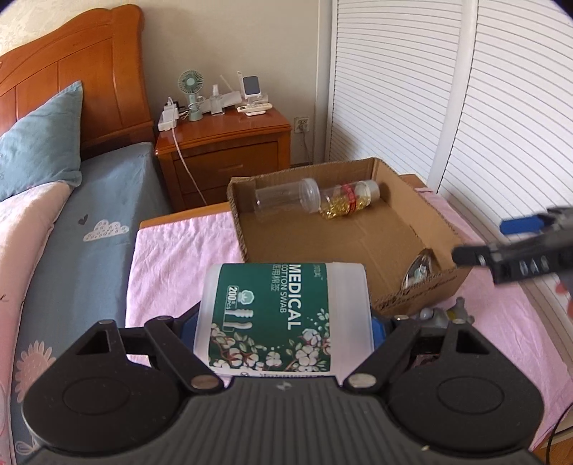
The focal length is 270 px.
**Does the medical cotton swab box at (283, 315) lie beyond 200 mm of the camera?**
nope

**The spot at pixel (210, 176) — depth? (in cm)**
91.4 cm

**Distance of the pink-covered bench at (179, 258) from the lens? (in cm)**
36.4 cm

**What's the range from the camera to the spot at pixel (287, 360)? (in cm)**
9.7 cm

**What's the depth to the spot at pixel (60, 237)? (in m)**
0.517 m

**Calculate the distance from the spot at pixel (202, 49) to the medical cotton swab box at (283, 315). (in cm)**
120.6 cm

